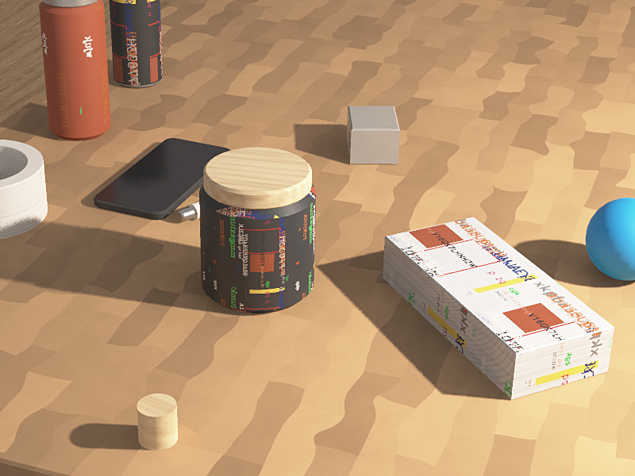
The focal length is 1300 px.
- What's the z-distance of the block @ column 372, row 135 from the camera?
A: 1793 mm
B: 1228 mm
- B: 1228 mm
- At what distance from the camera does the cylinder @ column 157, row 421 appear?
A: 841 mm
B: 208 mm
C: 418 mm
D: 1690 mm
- A: 841 mm
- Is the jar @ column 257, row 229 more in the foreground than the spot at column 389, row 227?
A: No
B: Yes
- B: Yes
